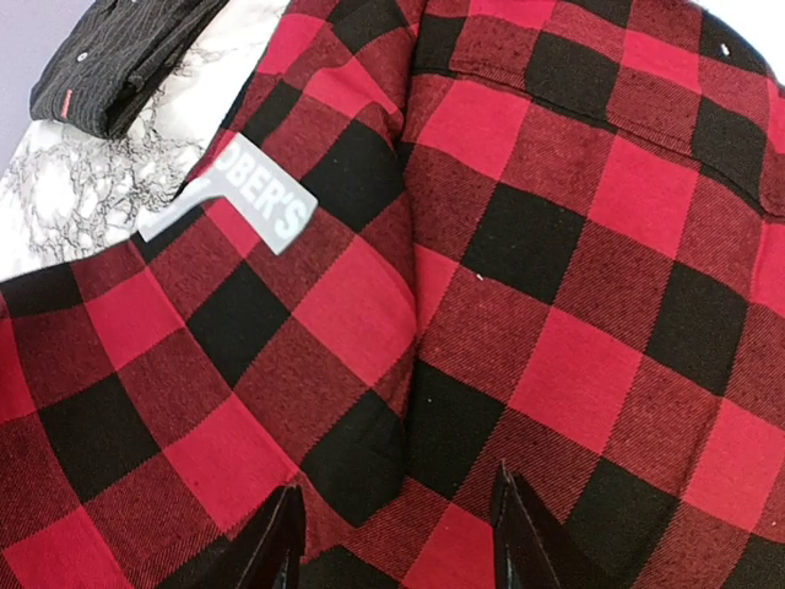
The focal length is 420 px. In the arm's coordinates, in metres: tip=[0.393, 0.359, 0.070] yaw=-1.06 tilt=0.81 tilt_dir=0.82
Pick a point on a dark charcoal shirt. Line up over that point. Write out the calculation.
Dark charcoal shirt: at (118, 54)
Where the gripper would land: (431, 476)
Error right in the image ≈ -0.233 m
Error up in the image ≈ 0.289 m
Image right, in the arm's axes = (cos(yaw), sin(yaw)) = (cos(-1.06), sin(-1.06)) = (0.489, -0.872)
Image up, in the arm's axes = (-sin(yaw), cos(yaw)) = (0.872, 0.489)
Move = error right × image right + error up × image up = -0.233 × (0.489, -0.872) + 0.289 × (0.872, 0.489) = (0.138, 0.344) m
Target = tip + move = (0.393, 0.359) + (0.138, 0.344) = (0.531, 0.703) m
Length of the move = √(0.138² + 0.344²) = 0.371 m
Lined up already (within 0.02 m)? 0.371 ≥ 0.02, so no
